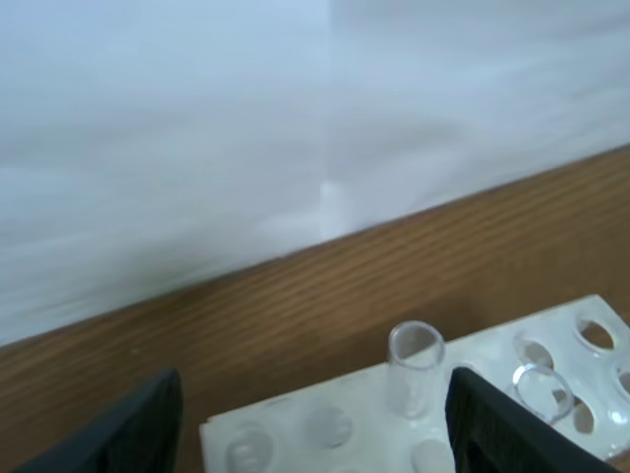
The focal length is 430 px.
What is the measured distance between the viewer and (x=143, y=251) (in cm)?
27.5

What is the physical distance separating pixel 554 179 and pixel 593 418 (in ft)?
0.908

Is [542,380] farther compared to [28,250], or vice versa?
[28,250]

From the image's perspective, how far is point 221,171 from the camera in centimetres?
25.6

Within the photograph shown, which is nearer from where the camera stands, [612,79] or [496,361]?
[496,361]

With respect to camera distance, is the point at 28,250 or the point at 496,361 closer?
the point at 496,361

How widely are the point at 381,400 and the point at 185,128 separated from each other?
0.167 metres

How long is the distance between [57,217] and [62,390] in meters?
0.110

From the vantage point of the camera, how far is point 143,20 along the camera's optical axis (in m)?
0.185

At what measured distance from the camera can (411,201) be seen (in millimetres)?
346

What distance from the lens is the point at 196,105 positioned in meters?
0.222

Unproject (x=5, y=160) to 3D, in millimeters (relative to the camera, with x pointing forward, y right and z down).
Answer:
(202, -149, -36)

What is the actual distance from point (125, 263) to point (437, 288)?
0.701 feet

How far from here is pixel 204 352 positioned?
0.902ft

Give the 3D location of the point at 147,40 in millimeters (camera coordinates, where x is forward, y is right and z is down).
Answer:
(191, -76, -89)

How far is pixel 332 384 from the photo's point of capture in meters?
0.164

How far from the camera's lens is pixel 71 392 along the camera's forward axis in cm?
25.9

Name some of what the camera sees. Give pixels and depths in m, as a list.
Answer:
- rack (583, 361): 0.170 m
